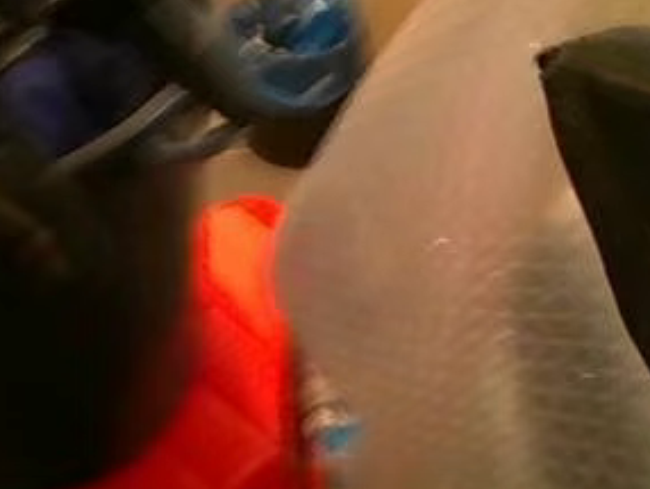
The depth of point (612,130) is 9.2 centimeters.
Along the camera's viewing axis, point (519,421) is 29.0 centimeters out.
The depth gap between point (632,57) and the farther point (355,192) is 25.0 centimeters.
